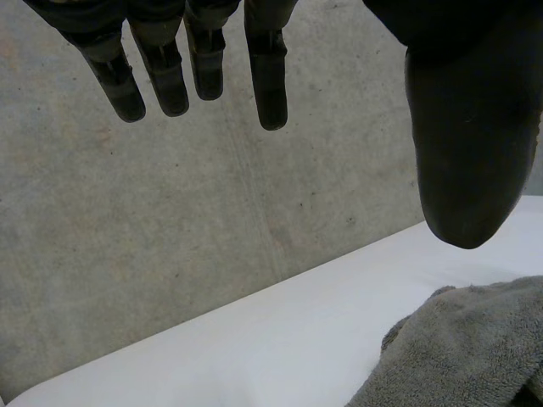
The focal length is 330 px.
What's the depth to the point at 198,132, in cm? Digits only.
68.8

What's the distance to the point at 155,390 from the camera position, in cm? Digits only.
51.3

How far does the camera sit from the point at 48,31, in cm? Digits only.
59.3

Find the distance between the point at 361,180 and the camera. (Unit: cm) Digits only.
81.4

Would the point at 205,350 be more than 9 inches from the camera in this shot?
Yep.

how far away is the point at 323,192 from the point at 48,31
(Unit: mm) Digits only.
623

